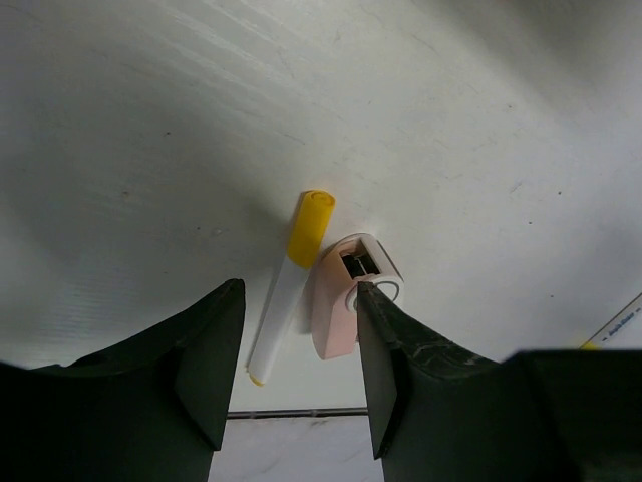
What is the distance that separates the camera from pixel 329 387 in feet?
0.887

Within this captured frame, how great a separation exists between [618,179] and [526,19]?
0.138 metres

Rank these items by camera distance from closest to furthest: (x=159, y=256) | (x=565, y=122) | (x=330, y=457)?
(x=159, y=256) → (x=565, y=122) → (x=330, y=457)

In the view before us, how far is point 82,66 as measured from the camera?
0.328 ft

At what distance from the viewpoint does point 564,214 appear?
0.225m

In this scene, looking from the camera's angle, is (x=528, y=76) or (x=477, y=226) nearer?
(x=528, y=76)

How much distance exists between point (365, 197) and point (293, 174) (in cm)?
3.6

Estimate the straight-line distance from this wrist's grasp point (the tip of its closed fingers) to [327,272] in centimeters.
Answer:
2.7

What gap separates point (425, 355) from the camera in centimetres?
7.8

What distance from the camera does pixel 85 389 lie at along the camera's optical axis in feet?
0.158

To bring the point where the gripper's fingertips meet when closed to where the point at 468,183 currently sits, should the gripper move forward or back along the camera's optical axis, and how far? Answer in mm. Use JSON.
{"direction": "forward", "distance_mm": 29}

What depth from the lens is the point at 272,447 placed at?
29.9 cm

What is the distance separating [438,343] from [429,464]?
28 millimetres

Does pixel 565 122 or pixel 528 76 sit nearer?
pixel 528 76

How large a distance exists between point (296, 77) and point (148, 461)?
10.6 cm

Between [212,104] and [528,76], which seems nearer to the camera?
[212,104]

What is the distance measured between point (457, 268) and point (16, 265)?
205 millimetres

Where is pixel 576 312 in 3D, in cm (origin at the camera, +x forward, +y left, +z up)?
(33.7, -22.8, -5.9)

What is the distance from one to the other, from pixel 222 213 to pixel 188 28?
0.204 feet

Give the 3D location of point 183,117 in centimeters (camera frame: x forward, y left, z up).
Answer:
(11.7, 3.9, 3.8)

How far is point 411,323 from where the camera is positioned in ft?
0.326

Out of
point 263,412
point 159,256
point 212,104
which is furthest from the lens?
point 263,412

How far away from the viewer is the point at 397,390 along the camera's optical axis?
0.247 feet

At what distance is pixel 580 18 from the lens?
0.140 m

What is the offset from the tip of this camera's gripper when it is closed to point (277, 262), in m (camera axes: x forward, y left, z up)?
(0.022, 0.010, 0.009)

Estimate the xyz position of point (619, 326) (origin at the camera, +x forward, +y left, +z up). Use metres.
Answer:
(0.406, -0.319, -0.085)

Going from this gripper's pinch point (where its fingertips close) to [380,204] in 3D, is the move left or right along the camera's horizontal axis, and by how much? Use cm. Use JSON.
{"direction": "right", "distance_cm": 3.4}
